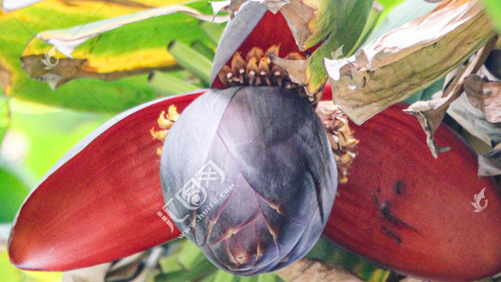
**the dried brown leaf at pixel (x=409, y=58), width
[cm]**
4.1 centimetres

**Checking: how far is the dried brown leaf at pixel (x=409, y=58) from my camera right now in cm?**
55.8 centimetres

